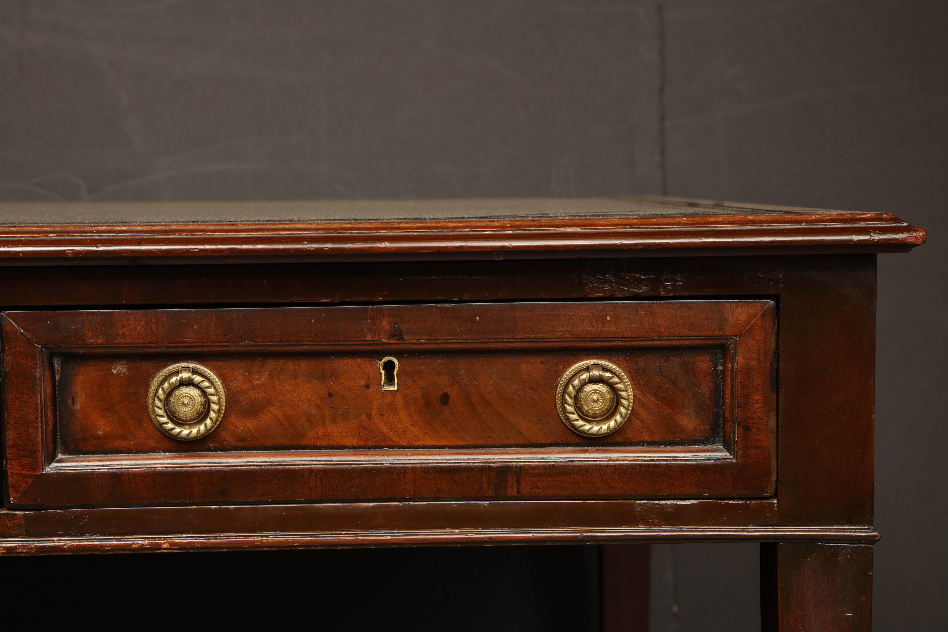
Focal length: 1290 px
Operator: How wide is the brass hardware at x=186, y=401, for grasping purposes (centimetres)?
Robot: 5.2
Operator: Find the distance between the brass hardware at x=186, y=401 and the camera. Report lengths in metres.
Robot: 0.840
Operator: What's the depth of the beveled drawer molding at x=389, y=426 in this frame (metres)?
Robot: 0.847
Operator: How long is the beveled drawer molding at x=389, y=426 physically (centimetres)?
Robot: 49.9
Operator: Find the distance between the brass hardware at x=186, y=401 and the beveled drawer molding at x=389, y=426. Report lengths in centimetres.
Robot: 13.2
